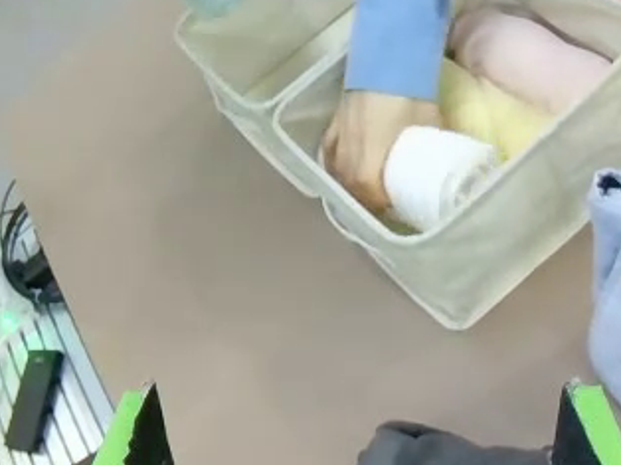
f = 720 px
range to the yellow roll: 0.61 metres
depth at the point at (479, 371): 0.58 metres
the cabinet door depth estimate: no cabinet door visible
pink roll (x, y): (531, 52)
